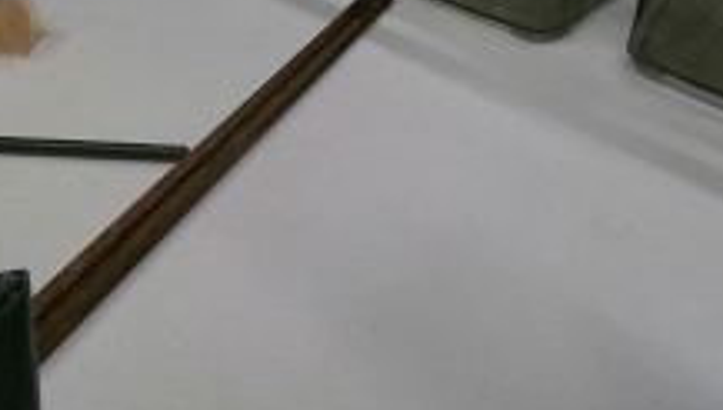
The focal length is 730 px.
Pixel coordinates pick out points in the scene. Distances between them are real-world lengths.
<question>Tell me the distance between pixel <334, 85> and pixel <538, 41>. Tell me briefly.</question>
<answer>Estimated: 2.6 inches.</answer>
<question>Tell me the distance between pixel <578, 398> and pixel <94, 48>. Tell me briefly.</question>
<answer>Estimated: 8.0 inches.</answer>
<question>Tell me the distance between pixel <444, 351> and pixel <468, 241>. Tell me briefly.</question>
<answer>Estimated: 1.3 inches.</answer>
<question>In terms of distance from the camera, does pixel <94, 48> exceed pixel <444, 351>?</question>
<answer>yes</answer>
